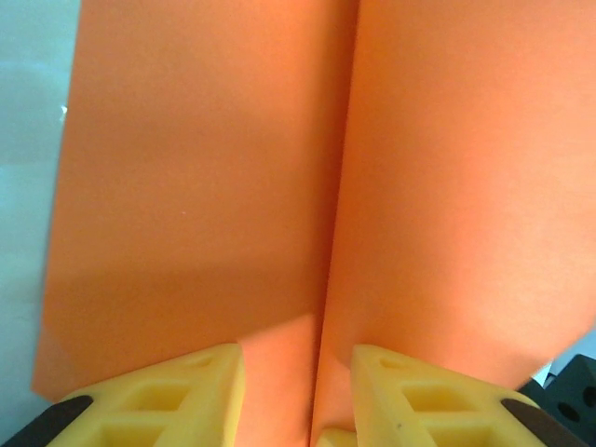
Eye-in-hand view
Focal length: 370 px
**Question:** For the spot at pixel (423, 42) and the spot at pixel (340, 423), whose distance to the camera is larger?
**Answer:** spot at pixel (340, 423)

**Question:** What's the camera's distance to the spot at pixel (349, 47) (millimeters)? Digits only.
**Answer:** 80

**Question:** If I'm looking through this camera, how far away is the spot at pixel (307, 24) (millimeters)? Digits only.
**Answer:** 72

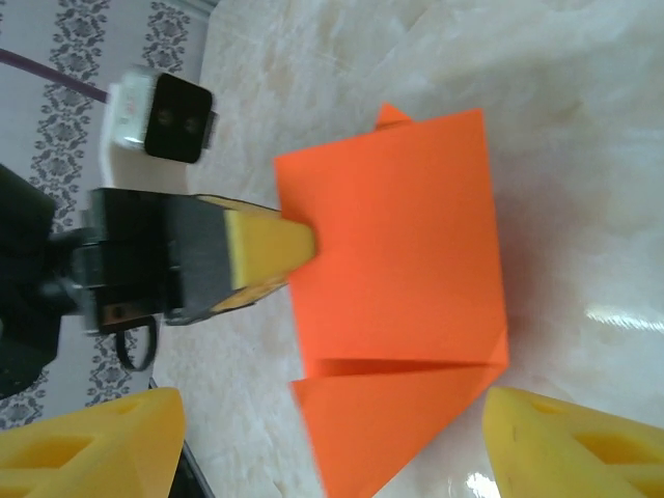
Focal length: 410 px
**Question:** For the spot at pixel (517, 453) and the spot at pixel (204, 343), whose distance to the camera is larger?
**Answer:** spot at pixel (204, 343)

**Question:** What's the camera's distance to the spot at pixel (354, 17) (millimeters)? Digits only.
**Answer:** 334

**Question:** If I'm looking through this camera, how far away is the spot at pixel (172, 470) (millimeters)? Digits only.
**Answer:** 89

